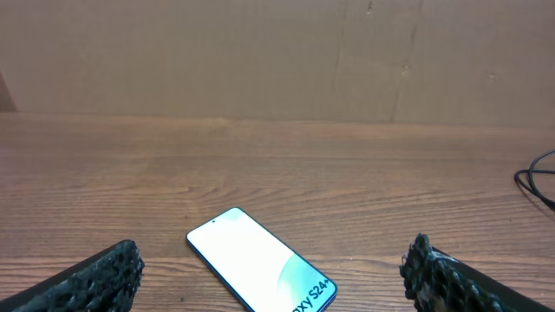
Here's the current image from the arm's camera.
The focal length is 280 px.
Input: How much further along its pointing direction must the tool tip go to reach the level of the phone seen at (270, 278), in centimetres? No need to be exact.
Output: 12 centimetres.
